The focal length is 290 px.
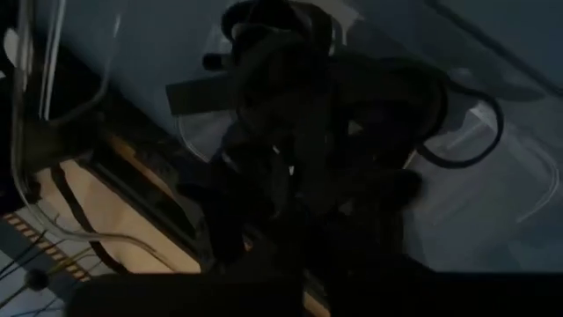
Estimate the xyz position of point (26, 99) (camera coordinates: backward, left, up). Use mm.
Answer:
(-173, 158, 38)

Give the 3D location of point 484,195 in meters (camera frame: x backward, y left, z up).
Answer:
(-0.174, -0.123, -0.022)

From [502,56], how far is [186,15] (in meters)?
0.19

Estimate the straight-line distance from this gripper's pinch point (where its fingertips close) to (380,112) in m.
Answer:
0.07

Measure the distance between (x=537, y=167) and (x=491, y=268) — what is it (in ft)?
0.24

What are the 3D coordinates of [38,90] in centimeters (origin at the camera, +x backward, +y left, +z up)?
(-18.1, 15.8, 4.5)

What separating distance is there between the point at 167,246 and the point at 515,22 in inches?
12.24

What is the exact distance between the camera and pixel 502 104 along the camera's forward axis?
0.15 meters

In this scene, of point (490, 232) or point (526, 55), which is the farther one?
point (490, 232)

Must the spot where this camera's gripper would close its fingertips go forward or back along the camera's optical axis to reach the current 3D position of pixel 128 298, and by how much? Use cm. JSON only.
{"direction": "back", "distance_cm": 7.4}

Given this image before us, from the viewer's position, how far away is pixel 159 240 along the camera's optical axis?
280 millimetres

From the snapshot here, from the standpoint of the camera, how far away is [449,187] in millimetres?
178

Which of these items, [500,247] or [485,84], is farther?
[500,247]

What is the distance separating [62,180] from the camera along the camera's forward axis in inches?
10.55

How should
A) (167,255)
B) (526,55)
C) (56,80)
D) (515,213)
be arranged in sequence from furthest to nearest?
(167,255), (56,80), (515,213), (526,55)

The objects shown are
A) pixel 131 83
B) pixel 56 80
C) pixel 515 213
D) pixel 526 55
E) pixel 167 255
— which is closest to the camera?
pixel 526 55

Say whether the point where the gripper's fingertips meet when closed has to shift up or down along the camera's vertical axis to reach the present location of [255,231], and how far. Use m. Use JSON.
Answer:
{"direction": "down", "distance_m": 0.033}

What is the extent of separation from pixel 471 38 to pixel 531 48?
1.10 inches

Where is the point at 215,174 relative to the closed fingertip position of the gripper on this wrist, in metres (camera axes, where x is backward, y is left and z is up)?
(-0.082, 0.056, 0.010)

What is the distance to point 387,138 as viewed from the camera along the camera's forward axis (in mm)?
154

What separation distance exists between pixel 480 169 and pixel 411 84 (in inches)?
2.83

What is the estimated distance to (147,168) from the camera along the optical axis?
0.777ft

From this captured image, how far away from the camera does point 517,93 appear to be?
0.492ft

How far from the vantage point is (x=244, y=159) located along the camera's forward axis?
192mm

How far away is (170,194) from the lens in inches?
9.50

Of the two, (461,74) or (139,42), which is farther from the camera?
(139,42)
